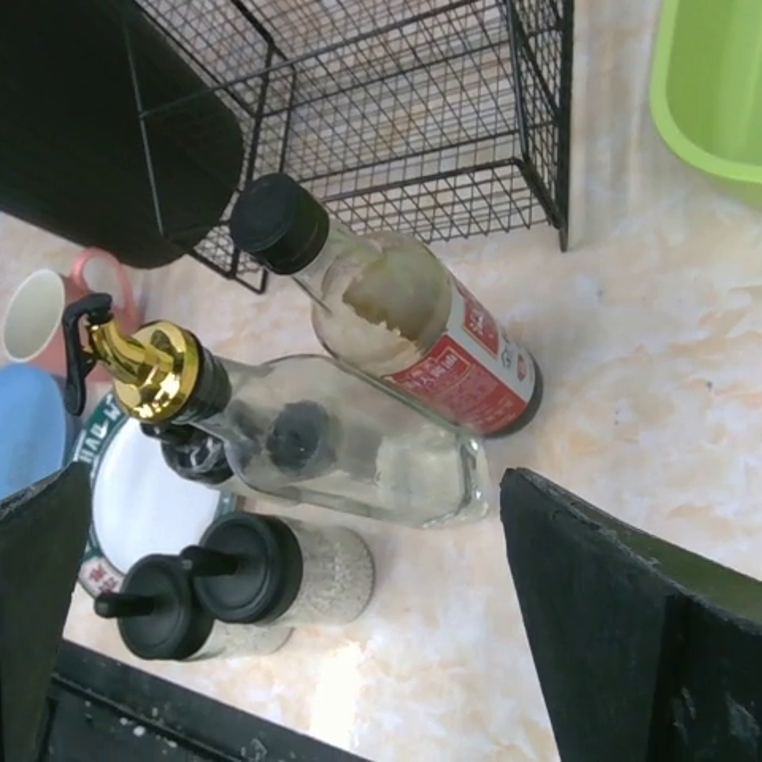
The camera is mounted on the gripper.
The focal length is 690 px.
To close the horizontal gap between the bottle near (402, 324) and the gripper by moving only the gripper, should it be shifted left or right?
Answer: right
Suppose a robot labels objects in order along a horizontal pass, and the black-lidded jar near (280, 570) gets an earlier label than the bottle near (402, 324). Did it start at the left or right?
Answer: left
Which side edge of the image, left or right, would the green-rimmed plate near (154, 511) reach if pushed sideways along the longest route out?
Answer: right
